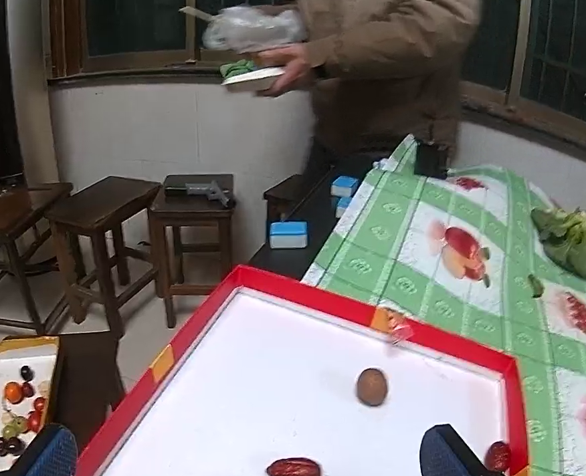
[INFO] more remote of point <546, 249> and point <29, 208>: point <29, 208>
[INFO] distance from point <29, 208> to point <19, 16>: 31.4 in
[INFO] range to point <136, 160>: 66.0 in
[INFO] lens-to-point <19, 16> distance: 46.1 in
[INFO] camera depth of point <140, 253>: 62.3 in
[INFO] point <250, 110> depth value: 58.3 in
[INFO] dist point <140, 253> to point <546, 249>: 56.7 in
